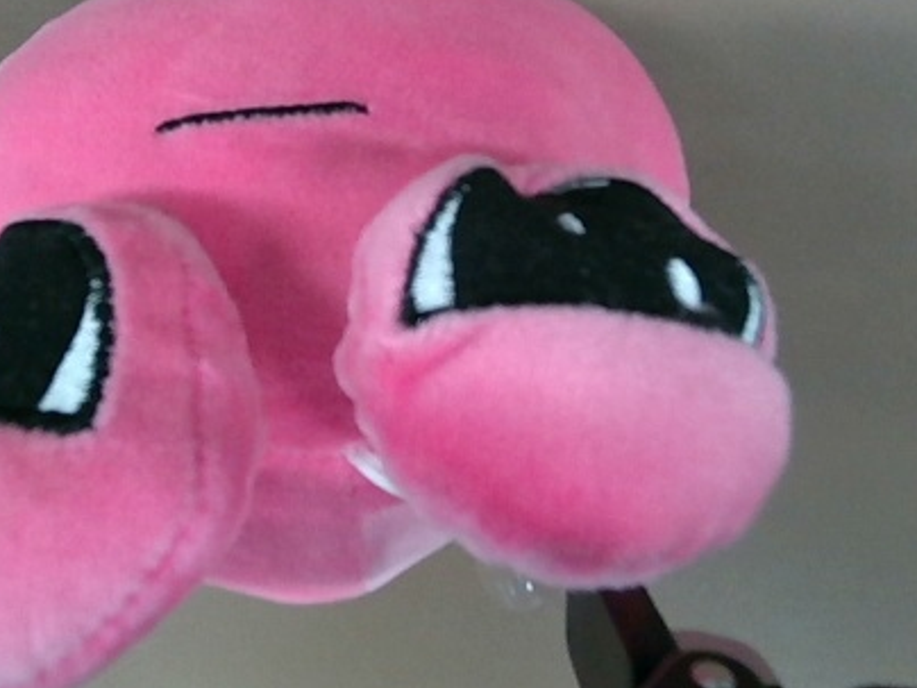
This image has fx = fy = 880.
fingers -> the toy at (323,278): lateral, vertical, depth?
[A] 0 cm right, 5 cm up, 1 cm forward [B] 0 cm right, 5 cm down, 1 cm forward
A
